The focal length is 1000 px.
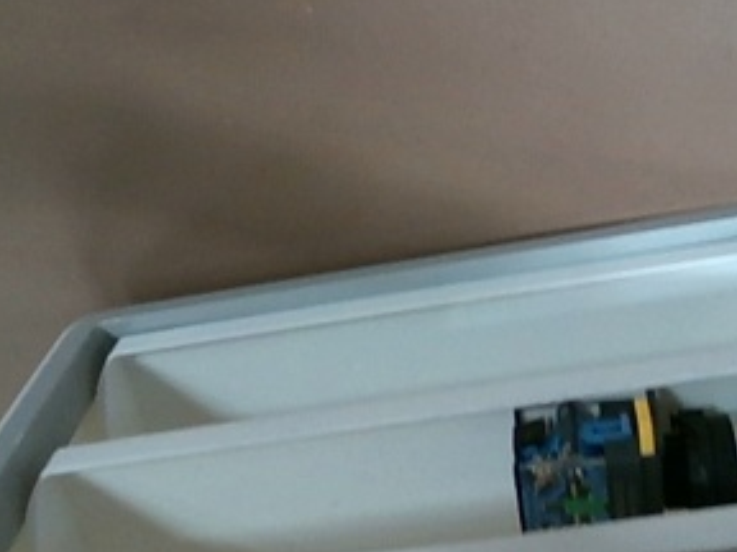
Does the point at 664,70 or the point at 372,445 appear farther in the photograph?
the point at 664,70

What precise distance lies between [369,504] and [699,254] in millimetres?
139

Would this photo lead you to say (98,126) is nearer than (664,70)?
No

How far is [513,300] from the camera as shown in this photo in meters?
0.341

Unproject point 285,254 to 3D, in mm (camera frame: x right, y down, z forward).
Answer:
(-31, -8, 367)

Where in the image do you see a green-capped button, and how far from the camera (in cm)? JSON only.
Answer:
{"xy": [661, 456], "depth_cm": 26.1}

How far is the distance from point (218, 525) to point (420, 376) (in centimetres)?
8.7

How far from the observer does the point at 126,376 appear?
0.363 meters

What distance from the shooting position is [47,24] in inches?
13.13

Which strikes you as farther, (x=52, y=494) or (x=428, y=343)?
(x=428, y=343)

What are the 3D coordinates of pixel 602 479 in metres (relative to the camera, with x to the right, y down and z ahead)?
(0.061, 0.053, 0.261)

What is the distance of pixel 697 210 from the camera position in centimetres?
34.2

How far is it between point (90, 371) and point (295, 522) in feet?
0.343

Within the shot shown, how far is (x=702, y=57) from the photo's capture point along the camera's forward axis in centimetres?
31.7

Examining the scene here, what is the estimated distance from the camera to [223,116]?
1.126 ft

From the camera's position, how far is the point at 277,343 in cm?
35.7

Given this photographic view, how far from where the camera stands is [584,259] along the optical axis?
344 millimetres

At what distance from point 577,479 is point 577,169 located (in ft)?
0.395

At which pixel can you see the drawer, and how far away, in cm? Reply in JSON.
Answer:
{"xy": [72, 384], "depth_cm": 34.5}
